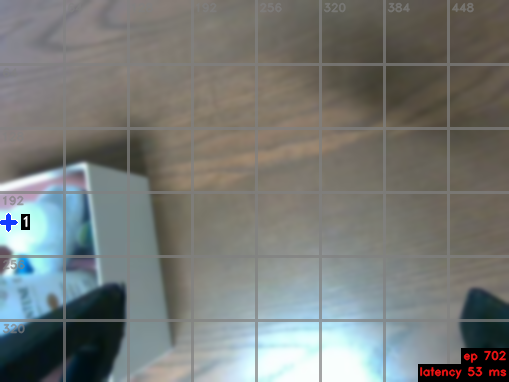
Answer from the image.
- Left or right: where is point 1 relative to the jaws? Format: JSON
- {"result": "left"}
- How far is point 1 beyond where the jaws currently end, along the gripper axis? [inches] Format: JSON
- {"result_in": 5.3}
